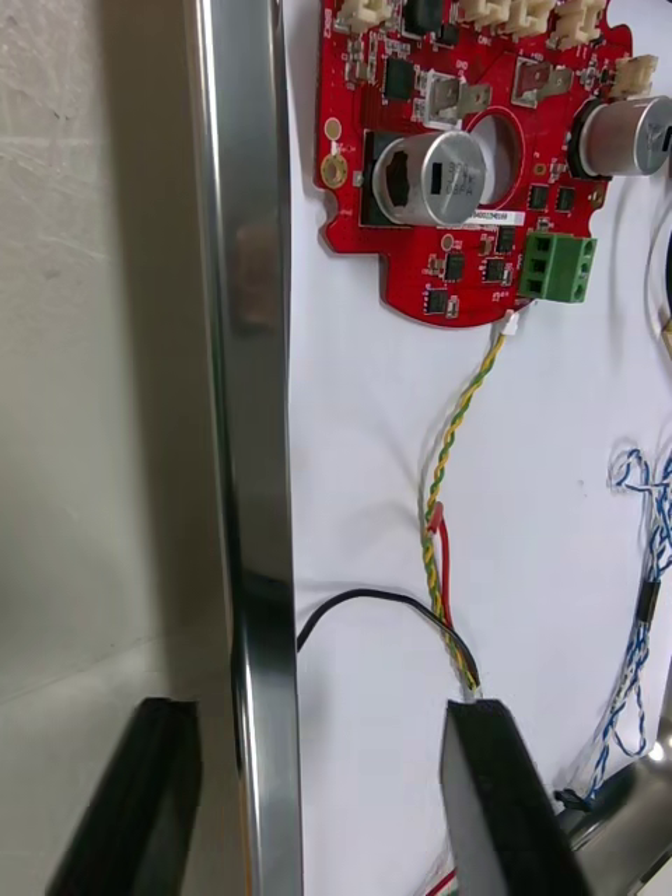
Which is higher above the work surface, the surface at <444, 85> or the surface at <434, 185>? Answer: The surface at <434, 185>.
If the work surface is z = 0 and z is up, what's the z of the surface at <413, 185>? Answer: Approx. 0.7 inches.
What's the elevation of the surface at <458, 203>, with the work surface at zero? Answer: Approx. 0.8 inches.
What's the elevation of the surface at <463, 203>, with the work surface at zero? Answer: Approx. 0.8 inches.
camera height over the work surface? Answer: Approx. 4.0 inches.
